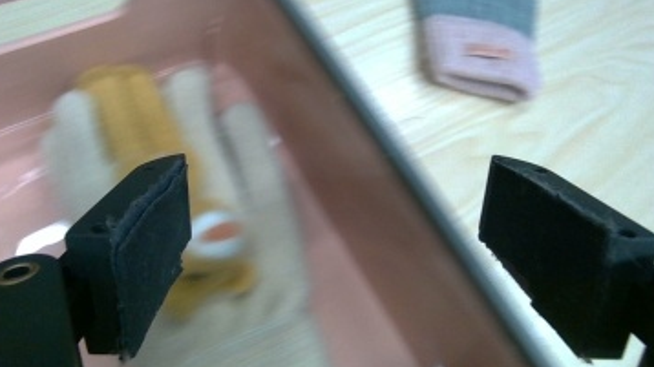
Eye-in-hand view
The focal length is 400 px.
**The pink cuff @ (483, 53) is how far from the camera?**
The pink cuff @ (483, 53) sits about 26.6 centimetres away.

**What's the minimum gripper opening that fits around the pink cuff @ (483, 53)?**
I'd put it at 7.6 centimetres.

